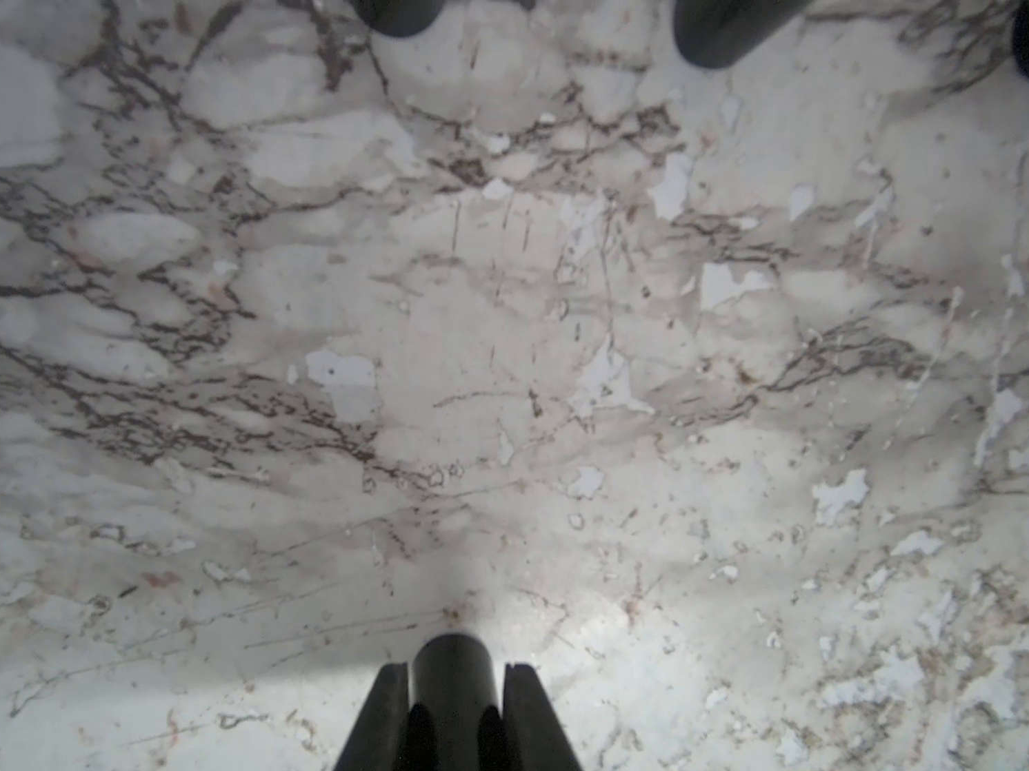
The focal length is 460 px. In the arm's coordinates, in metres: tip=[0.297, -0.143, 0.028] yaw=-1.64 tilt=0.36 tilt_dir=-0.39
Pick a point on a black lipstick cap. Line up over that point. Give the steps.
Black lipstick cap: at (452, 709)
Spot straight below the gripper: (448, 683)
Error right in the picture ≈ -0.001 m
Error up in the picture ≈ 0.000 m
Picture right, in the arm's axes = (cos(yaw), sin(yaw)) = (cos(-1.64), sin(-1.64)) = (-0.069, -0.998)
Picture up, in the arm's axes = (-sin(yaw), cos(yaw)) = (0.998, -0.069)
Move = error right × picture right + error up × picture up = -0.001 × (-0.069, -0.998) + 0.000 × (0.998, -0.069) = (0.000, 0.001) m
New position = tip + move = (0.297, -0.143) + (0.000, 0.001) = (0.297, -0.142) m
Distance to move = √(0.000² + 0.001²) = 0.001 m
Already lined up (within 0.02 m)? 0.001 < 0.02, so yes
